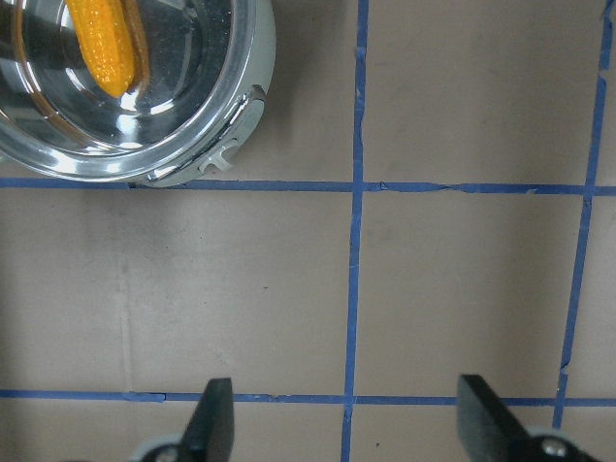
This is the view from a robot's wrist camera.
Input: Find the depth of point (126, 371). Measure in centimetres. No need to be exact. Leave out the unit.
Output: 50
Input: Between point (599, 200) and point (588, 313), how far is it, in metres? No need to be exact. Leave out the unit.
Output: 0.12
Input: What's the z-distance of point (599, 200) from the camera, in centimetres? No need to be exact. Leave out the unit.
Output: 45
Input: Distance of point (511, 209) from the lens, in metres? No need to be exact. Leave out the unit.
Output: 0.46
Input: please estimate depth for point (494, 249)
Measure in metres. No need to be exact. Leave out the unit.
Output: 0.46
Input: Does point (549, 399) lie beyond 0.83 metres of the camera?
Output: no
